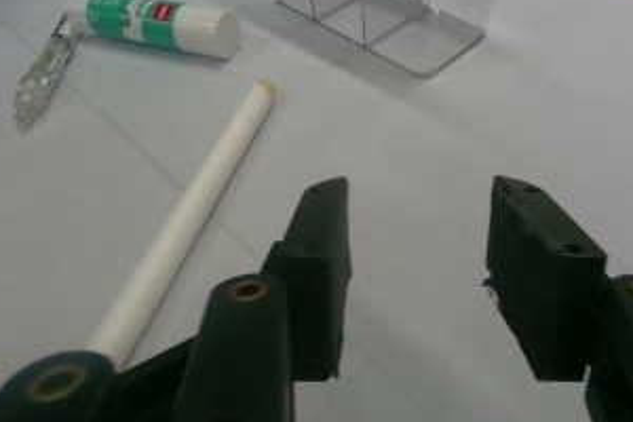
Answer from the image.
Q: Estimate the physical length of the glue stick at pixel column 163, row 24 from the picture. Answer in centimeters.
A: about 9.6 centimeters
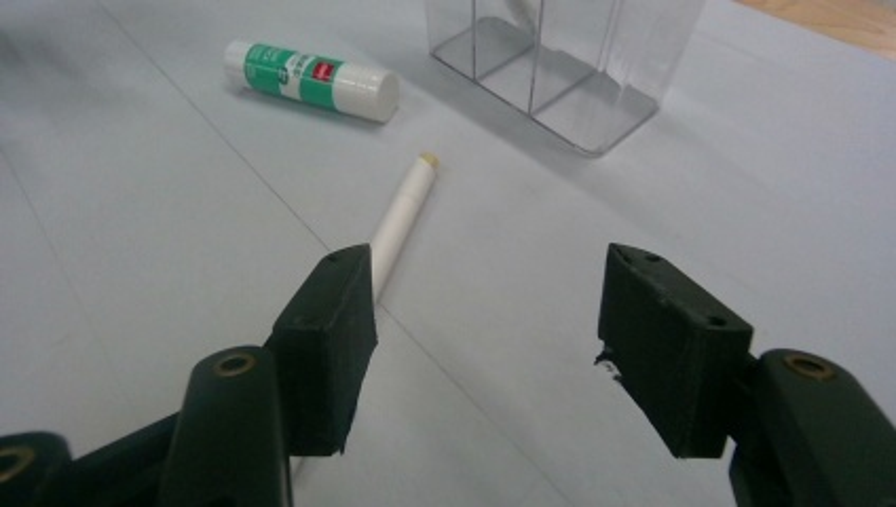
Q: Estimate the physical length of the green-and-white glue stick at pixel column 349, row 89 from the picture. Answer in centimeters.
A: about 9.8 centimeters
